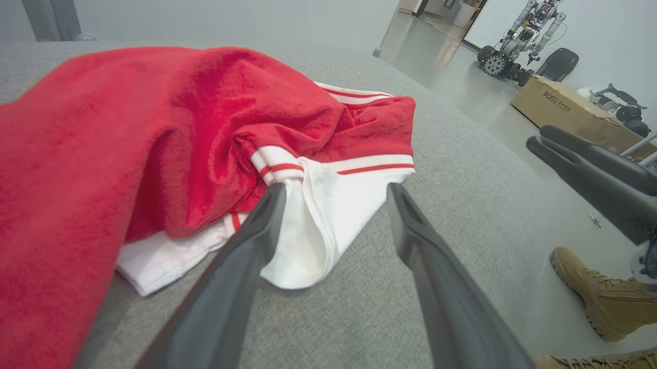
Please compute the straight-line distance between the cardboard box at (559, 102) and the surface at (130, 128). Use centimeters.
240.0
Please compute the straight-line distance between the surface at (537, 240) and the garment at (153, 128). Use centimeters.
37.1
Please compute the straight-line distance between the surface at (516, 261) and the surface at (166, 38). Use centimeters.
75.3
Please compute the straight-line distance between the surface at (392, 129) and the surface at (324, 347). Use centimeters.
16.9
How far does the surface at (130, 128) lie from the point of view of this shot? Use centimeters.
10.3
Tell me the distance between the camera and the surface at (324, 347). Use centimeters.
12.7
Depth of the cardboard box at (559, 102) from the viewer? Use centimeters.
170.5
